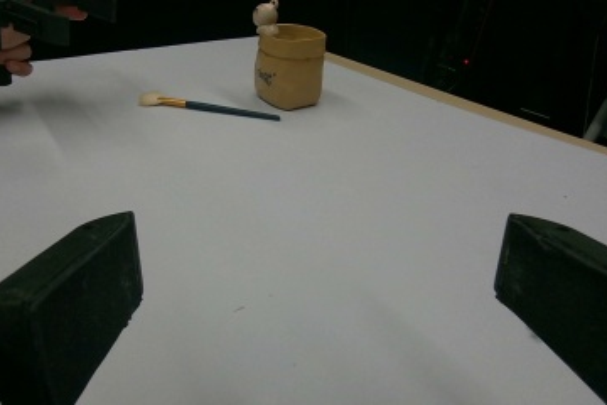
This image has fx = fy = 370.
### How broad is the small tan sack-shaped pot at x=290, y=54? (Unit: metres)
Approx. 0.076 metres.

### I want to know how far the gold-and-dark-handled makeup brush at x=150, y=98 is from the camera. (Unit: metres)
Approx. 0.413 metres.

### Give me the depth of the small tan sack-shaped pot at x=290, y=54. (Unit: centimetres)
Approx. 38.0 centimetres.

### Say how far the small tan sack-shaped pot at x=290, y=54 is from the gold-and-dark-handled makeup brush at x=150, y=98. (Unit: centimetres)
Approx. 16.5 centimetres.

